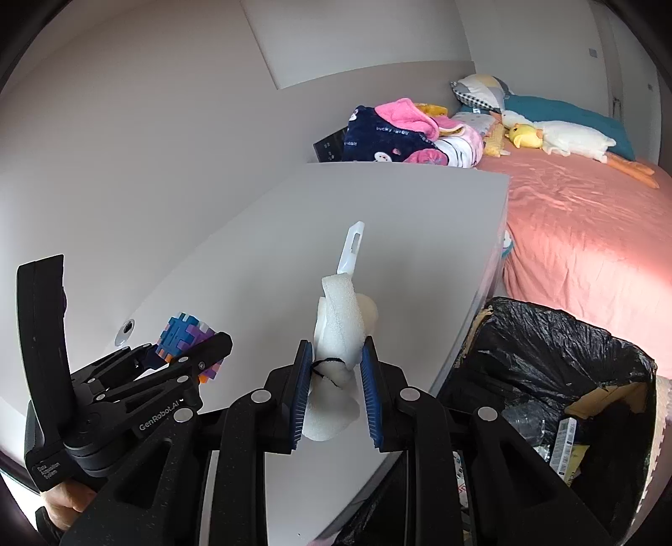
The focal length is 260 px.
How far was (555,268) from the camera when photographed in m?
0.590

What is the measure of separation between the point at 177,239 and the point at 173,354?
1.245 feet

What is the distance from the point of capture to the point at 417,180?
0.390 metres

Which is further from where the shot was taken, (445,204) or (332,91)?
(332,91)

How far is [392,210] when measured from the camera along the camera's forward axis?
349mm

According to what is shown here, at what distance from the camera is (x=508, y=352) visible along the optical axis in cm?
31.6

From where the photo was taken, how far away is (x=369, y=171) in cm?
47.0

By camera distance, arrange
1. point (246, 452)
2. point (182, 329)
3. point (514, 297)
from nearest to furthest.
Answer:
point (246, 452) < point (182, 329) < point (514, 297)

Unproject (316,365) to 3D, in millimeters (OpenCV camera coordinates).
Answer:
(-9, 38, 116)

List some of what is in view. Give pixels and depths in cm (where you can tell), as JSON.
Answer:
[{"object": "white foam sponge brush", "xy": [338, 331], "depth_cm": 11.6}, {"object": "trash bin", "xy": [558, 378]}, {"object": "pink sheet", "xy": [587, 235]}]

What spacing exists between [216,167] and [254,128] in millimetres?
128

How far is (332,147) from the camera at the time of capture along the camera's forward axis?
66.0 centimetres

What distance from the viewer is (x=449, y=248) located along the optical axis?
267 millimetres

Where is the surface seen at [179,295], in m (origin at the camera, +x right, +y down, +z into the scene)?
(-0.263, 0.022, 0.373)

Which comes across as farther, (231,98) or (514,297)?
(514,297)

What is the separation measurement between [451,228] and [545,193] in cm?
78.8

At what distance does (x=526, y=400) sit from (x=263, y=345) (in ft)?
1.410

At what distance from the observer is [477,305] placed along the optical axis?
23.6 cm
